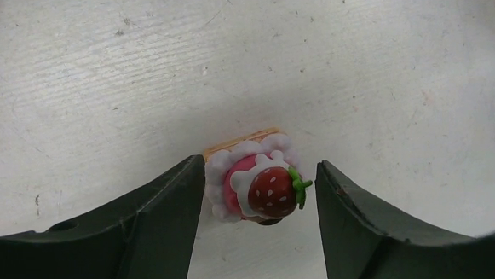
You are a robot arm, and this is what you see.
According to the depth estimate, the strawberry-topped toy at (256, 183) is 14 cm from the camera.
